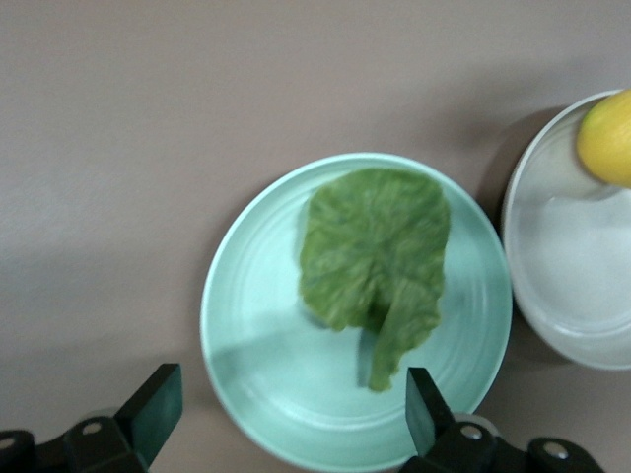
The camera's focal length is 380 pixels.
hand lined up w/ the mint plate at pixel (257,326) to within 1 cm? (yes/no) No.
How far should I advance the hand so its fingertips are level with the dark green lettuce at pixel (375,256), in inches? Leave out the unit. 3.5
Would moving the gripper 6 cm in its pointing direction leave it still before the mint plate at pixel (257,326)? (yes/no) Yes.
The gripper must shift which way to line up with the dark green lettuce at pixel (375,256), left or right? right
